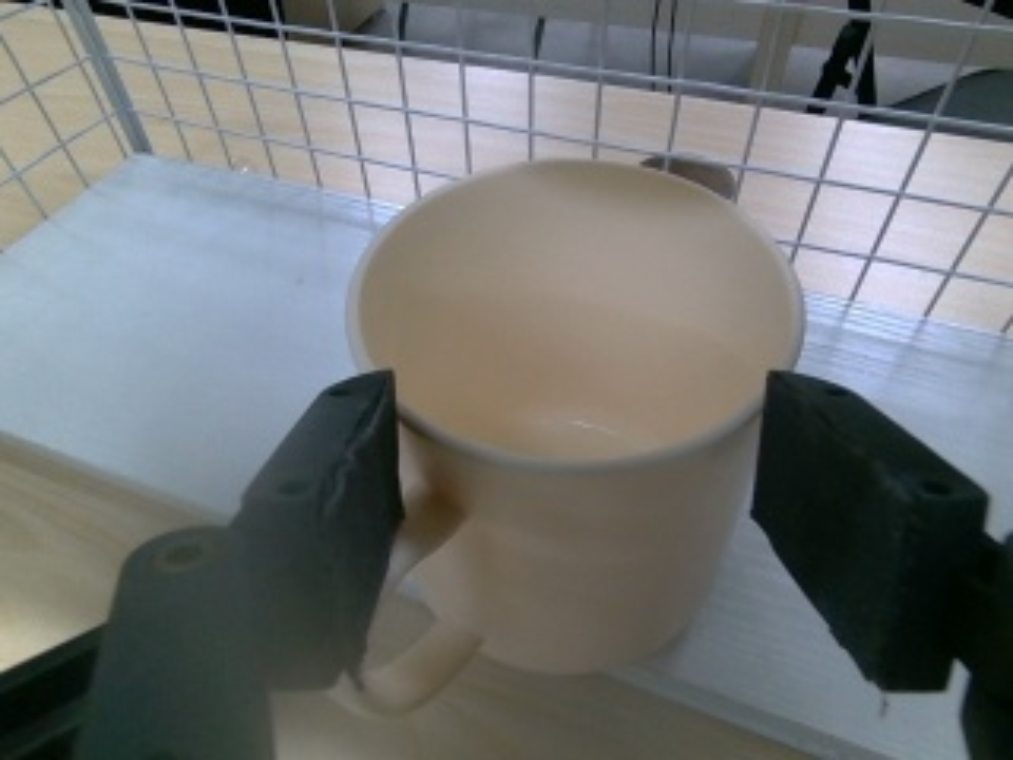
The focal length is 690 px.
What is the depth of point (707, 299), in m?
0.171
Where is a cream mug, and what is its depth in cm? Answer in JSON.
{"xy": [577, 302], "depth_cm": 19.0}
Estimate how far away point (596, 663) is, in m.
0.154
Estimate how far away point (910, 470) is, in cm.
7.4
